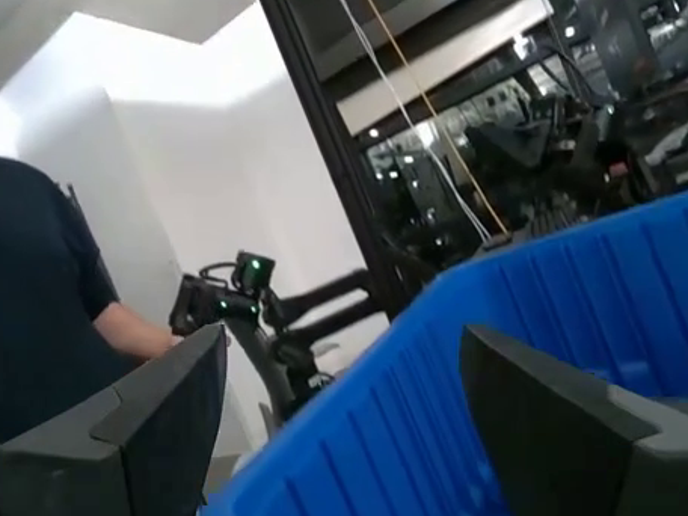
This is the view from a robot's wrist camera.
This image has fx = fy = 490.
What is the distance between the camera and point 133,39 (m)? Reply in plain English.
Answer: In camera coordinates, point 133,39 has a depth of 3.231m.
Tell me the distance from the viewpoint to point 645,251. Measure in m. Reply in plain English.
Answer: The distance from the camera to point 645,251 is 0.456m.
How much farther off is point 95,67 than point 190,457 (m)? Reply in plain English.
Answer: Taking point 190,457 as the reference, point 95,67 is farther away by 2.918m.
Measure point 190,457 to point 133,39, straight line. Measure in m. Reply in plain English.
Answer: Taking depth into account, point 190,457 and point 133,39 are 3.781m apart.
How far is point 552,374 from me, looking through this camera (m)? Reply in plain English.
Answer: Point 552,374 has a depth from the camera of 0.081m.
